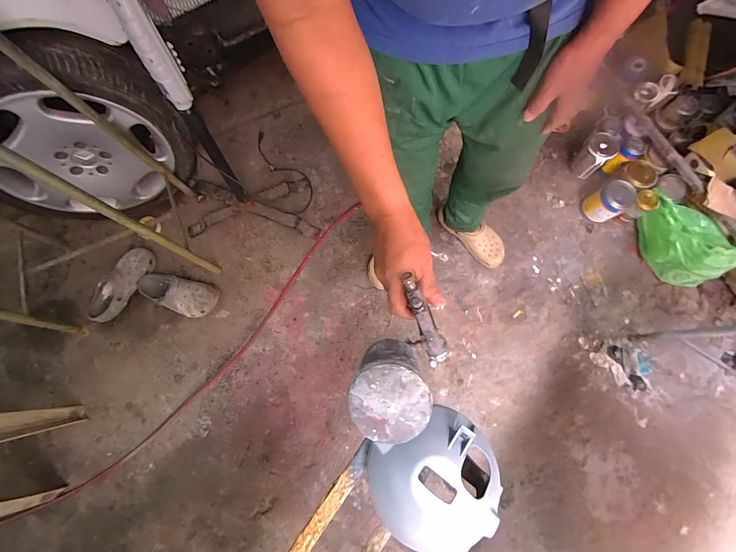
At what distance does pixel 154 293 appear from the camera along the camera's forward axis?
1132 millimetres

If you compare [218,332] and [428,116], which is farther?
[218,332]

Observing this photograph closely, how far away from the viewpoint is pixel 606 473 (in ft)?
3.315

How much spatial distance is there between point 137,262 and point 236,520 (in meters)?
0.885

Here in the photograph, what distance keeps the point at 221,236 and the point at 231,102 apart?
0.619 meters

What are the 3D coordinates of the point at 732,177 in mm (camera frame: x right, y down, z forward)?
(1153, -311, 1073)

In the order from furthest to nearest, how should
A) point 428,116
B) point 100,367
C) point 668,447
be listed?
point 100,367, point 668,447, point 428,116

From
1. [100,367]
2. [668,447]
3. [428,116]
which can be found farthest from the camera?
[100,367]

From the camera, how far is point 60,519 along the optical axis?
1.038 m

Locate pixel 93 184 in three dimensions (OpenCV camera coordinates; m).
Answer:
(-0.913, -0.306, 1.128)

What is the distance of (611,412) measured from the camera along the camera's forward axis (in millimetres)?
1052

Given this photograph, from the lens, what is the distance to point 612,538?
3.193 ft

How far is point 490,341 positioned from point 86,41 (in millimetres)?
1449

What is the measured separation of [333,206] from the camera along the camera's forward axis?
1274mm

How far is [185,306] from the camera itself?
1.128 metres

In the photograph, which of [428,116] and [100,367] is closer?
[428,116]

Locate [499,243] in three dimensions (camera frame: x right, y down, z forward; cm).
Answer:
(45.1, -11.2, 116.7)

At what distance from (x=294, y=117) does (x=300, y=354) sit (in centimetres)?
98.6

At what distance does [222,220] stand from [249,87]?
658mm

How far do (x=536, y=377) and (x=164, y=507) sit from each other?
1219 mm

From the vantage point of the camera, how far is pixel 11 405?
3.318ft

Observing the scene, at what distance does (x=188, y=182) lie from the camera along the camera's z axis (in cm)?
131.4

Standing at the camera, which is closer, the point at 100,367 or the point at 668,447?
the point at 668,447
